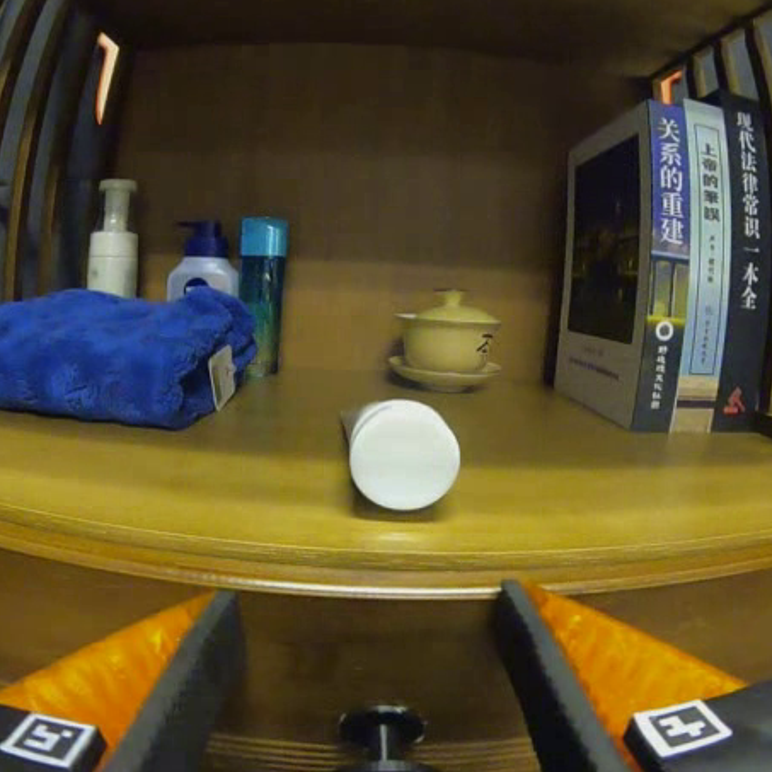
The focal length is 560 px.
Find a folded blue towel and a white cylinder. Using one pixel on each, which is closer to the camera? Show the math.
Folded blue towel: at (92, 357), depth ≈ 28.1 cm
White cylinder: at (403, 452), depth ≈ 19.9 cm
Depths: 19.9 < 28.1
Answer: white cylinder
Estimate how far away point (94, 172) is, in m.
0.480
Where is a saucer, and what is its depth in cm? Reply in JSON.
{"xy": [443, 382], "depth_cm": 46.9}
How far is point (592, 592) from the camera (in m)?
0.157
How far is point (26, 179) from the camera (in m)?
0.361
